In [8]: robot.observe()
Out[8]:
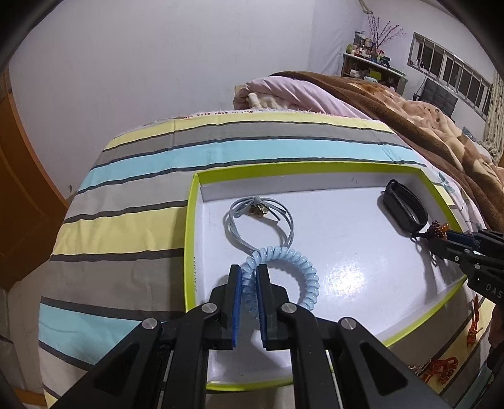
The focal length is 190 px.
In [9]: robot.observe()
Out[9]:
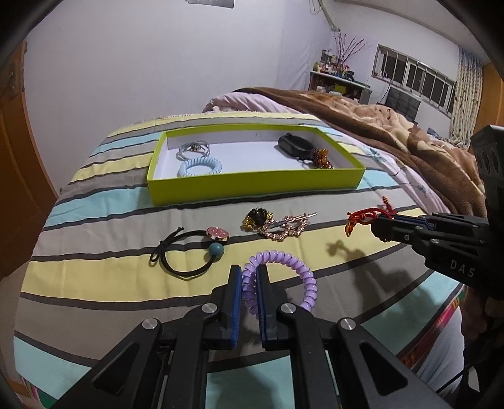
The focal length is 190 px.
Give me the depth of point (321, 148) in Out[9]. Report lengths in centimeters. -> 32.8
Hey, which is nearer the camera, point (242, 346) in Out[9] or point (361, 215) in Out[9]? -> point (242, 346) in Out[9]
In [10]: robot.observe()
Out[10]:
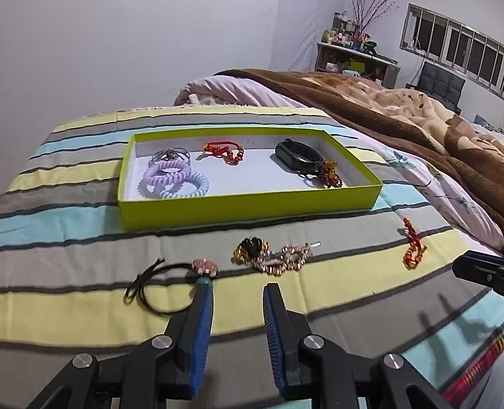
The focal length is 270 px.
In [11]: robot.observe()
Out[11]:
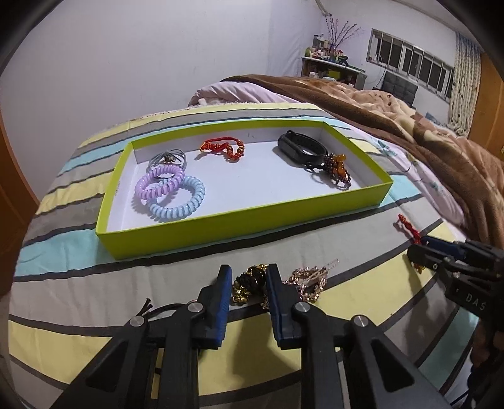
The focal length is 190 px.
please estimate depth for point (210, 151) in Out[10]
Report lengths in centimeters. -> 34.0
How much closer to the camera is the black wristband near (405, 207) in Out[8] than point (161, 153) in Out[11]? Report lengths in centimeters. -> 5.8
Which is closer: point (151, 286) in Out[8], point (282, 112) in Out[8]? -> point (151, 286) in Out[8]
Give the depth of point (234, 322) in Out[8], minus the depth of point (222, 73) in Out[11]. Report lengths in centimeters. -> -111.4
